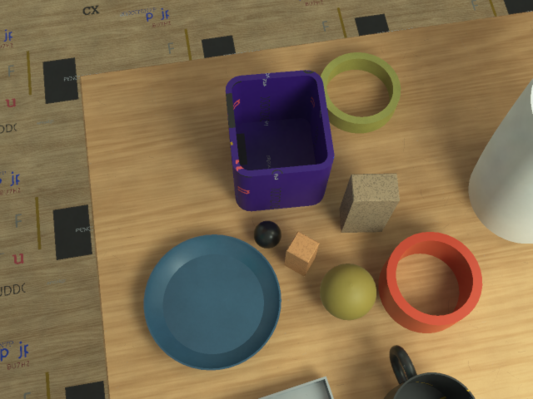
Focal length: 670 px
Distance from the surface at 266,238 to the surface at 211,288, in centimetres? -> 7.8 centimeters
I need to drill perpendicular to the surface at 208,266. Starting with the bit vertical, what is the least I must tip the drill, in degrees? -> 0°
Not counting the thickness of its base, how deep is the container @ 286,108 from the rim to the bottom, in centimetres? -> 9.3 centimeters
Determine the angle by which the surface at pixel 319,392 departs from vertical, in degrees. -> 90°
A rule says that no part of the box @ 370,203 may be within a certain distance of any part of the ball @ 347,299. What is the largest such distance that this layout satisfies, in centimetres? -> 4.3 centimeters
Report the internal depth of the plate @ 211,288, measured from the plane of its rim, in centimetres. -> 1.4 centimeters
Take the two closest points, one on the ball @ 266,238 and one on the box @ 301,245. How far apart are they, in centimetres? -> 1.6 centimeters
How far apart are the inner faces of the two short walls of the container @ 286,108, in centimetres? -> 9.9 centimeters
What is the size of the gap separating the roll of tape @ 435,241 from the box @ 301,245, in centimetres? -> 7.1 centimeters
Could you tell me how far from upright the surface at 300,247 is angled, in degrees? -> 90°
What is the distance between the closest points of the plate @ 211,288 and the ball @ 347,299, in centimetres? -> 3.9 centimeters
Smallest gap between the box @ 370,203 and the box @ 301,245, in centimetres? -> 4.1 centimeters
